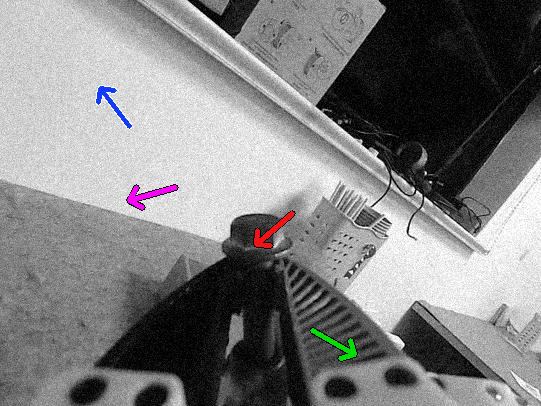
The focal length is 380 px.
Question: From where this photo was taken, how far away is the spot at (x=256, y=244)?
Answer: 12.3 cm.

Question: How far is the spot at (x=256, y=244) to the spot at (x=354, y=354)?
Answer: 4.8 cm.

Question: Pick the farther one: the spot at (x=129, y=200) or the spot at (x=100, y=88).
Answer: The spot at (x=129, y=200).

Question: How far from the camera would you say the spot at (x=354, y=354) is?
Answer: 8.6 cm.

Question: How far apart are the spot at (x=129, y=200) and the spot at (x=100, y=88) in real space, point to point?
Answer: 15.0 cm.

